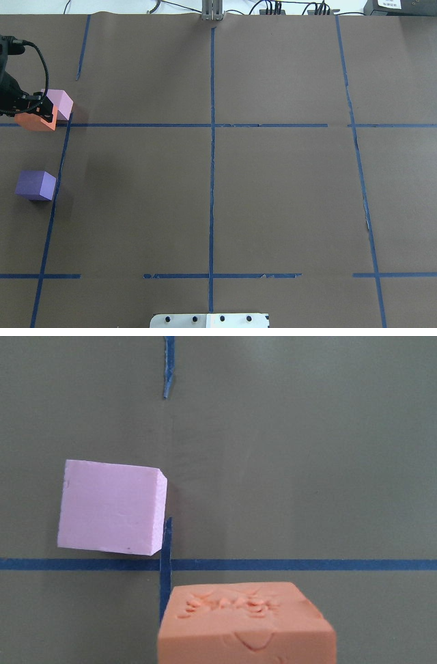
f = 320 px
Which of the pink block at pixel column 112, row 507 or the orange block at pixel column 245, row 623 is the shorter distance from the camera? the orange block
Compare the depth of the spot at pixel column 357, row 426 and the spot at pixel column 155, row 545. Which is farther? the spot at pixel column 357, row 426
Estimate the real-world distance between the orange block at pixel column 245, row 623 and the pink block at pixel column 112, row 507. approx. 5.3 inches
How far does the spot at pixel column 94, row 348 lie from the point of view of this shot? approx. 11.1 inches
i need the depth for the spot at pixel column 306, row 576 approx. 11.2 inches
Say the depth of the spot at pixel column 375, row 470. approx. 11.5 inches
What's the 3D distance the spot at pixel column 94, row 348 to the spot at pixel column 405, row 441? approx. 11.7 inches
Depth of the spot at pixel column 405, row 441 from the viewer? approx. 11.6 inches
